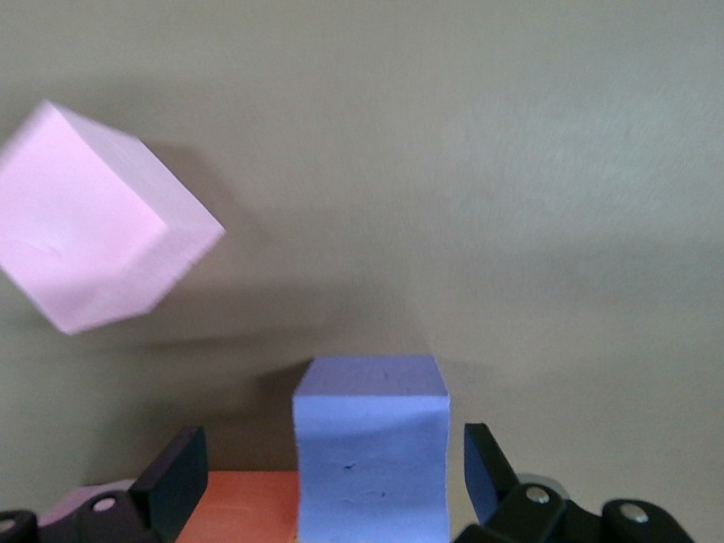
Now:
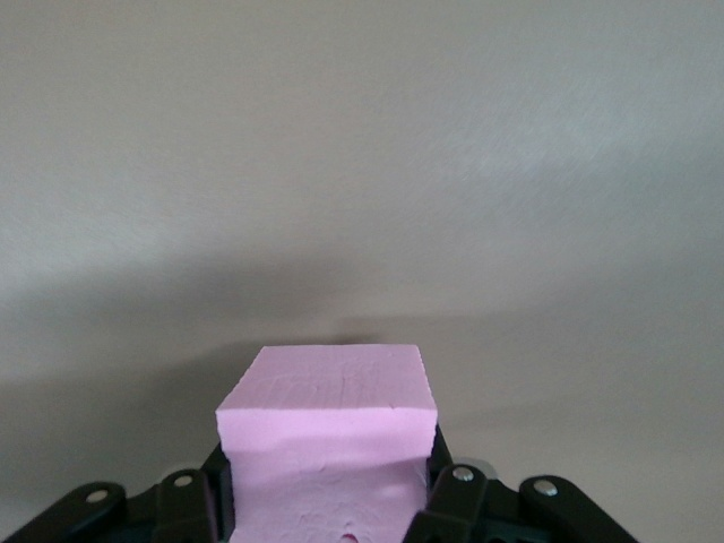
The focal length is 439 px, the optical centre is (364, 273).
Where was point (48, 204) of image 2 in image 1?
out of view
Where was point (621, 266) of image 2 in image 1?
[575, 48]
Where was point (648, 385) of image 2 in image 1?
[593, 186]
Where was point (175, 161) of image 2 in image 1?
out of view
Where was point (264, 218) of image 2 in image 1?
out of view
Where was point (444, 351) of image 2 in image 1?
[374, 120]
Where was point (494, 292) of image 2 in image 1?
[435, 61]
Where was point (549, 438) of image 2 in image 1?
[478, 234]
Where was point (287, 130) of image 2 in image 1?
out of view
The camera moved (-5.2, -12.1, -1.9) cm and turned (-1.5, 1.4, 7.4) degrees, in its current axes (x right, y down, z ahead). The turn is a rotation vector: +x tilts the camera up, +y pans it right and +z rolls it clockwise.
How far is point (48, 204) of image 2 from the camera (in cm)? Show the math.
In image 1: out of view, so can't triangulate
Estimated depth ~ 22.2 cm
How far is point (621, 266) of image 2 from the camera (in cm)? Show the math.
In image 1: (575, 48)
Lens distortion: small
Without the rotation = (575, 48) rotated by (1.5, -1.4, -7.4) degrees = (534, 11)
Shift in y = 11 - 266 = -255 px
Pixels from centre = 11 - 273 = -262 px
Depth = (focal length * move down - pixels from centre * move ahead) / shift = (439 * (-12.1) - (-262) * (-1.9)) / (-255) = (-5311.9 - 497.8) / (-255) = -5809.7 / (-255) = 22.8 cm
